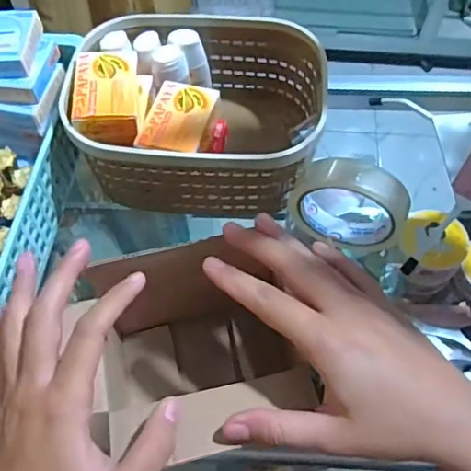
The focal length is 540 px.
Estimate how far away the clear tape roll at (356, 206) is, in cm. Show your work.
Edge pixels: (287, 206), (410, 206)
True size ≈ 10.3 cm
Size in the image = 410 - 287 = 123 px
Depth = focal length * true size / size in the image = 540 * 10.3 / 123 = 45.2 cm
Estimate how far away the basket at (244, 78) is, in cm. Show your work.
Edge pixels: (58, 111), (326, 111)
True size ≈ 24.5 cm
Size in the image = 326 - 58 = 268 px
Depth = focal length * true size / size in the image = 540 * 24.5 / 268 = 49.4 cm
